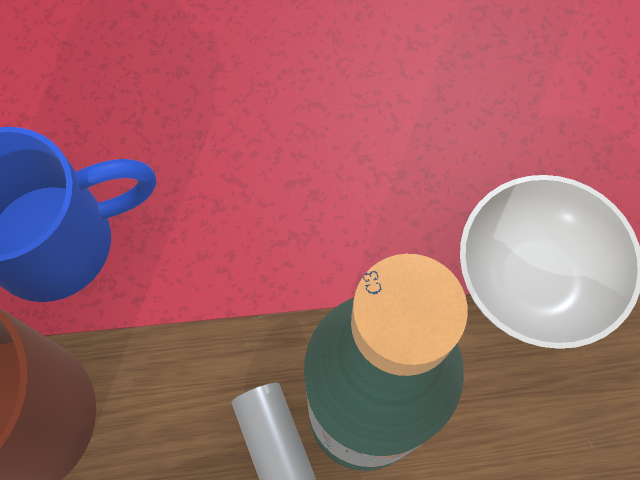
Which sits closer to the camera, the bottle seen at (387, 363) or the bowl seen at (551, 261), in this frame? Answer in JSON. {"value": "bottle"}
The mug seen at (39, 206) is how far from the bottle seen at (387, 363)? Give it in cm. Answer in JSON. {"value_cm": 32}
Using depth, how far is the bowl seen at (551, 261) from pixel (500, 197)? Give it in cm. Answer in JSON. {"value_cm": 5}
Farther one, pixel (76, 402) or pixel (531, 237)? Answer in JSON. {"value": "pixel (531, 237)"}
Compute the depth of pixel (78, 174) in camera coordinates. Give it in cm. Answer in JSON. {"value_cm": 40}
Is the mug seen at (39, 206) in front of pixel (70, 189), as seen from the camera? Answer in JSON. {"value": false}
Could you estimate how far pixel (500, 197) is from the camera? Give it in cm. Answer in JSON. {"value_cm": 44}
